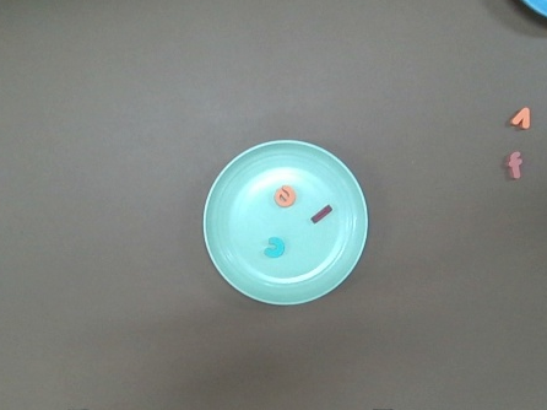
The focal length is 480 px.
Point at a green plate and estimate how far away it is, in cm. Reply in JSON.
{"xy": [247, 278], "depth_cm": 58.8}
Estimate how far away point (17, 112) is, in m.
0.570
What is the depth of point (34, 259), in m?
0.589
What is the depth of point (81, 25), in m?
0.563
